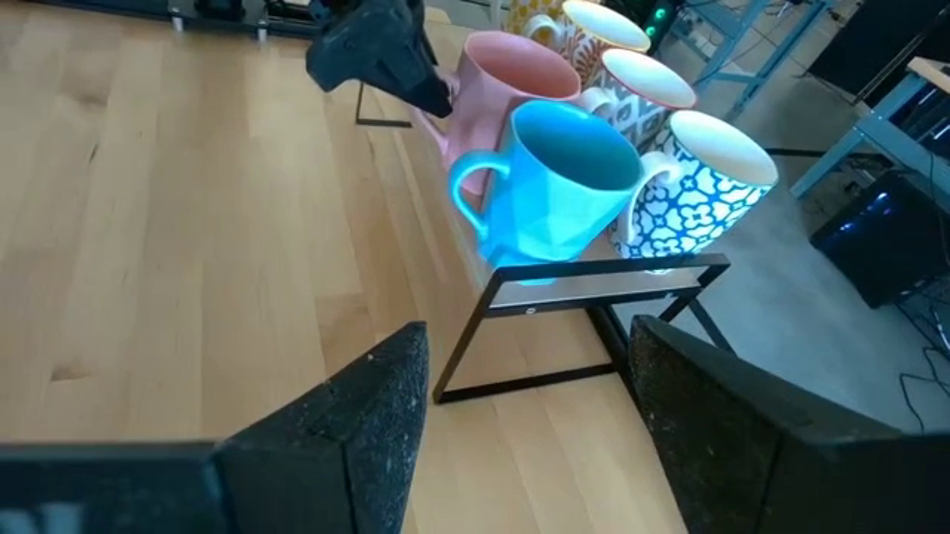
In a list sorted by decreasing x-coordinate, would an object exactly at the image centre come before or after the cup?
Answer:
After
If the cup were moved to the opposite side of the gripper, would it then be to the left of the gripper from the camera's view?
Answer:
Yes
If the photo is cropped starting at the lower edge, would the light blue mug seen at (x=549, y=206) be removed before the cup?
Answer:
Yes
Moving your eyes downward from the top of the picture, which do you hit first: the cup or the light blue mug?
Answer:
The cup
